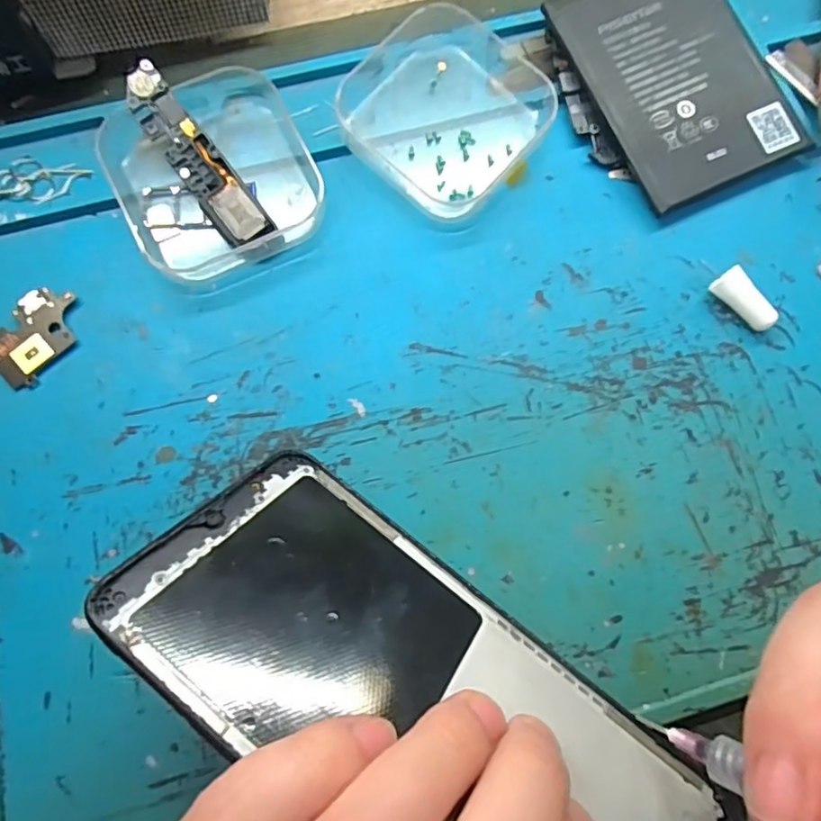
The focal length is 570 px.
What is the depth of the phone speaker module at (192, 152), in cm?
18.9
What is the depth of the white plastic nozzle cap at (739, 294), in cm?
19.3
